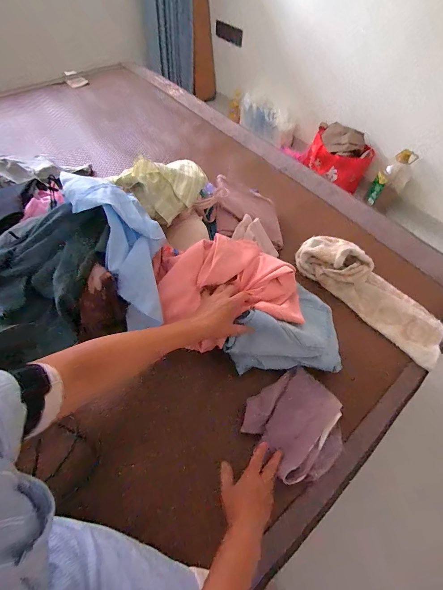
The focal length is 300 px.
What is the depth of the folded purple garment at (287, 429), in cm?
55.3
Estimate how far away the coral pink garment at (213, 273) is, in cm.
60.9
